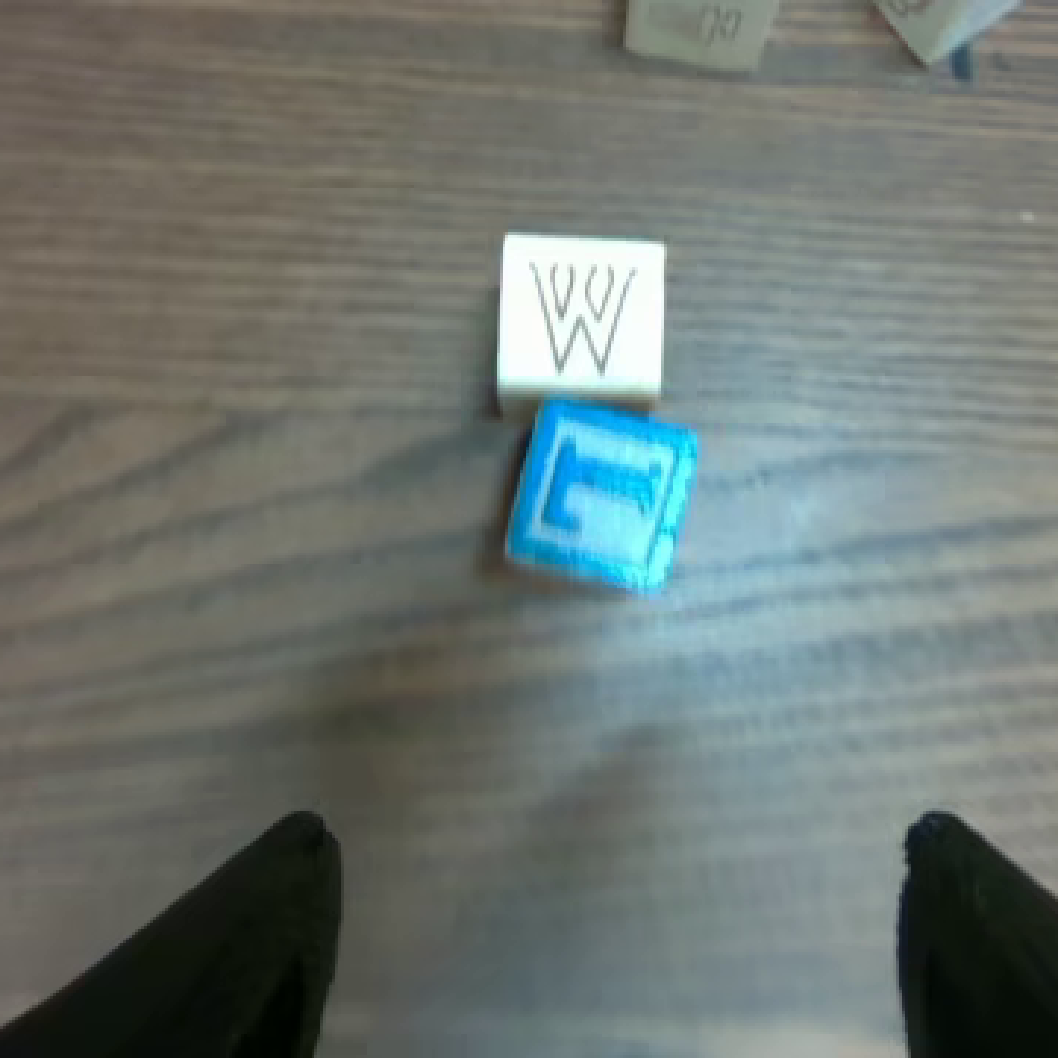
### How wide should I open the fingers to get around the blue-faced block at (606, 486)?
0.030 metres

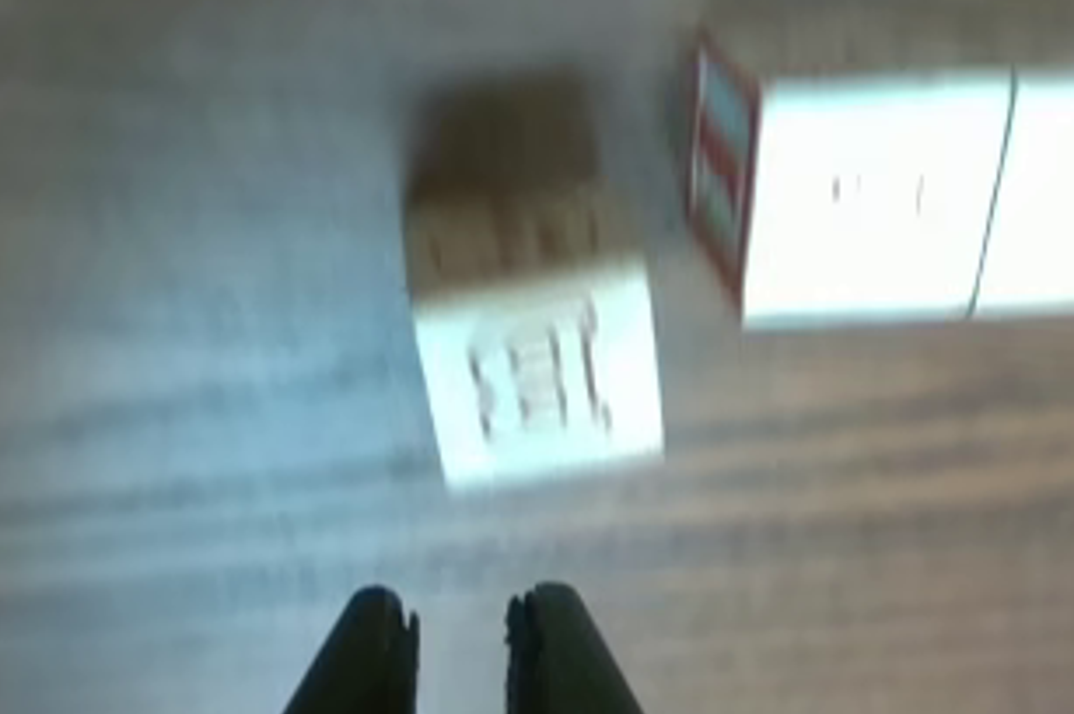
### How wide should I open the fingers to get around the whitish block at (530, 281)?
0.029 metres

